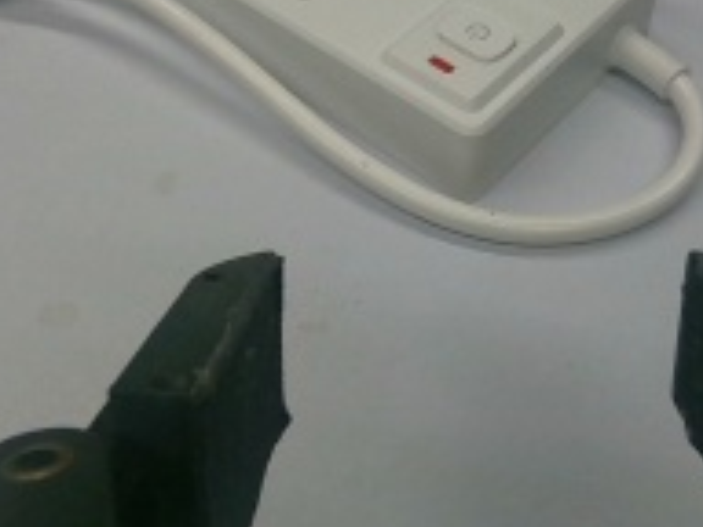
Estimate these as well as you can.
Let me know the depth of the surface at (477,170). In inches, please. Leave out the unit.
7.3
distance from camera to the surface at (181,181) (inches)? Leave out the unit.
8.1
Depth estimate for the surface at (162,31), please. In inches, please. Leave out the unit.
9.4
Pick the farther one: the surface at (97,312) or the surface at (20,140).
surface at (20,140)
